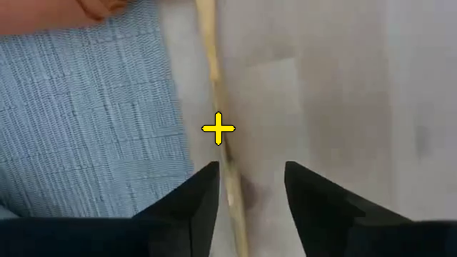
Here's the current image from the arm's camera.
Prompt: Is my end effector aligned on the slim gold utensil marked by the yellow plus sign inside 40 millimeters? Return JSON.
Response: {"answer": true}

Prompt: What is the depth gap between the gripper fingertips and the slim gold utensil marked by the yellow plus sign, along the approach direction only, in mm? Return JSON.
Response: {"answer_mm": 24}

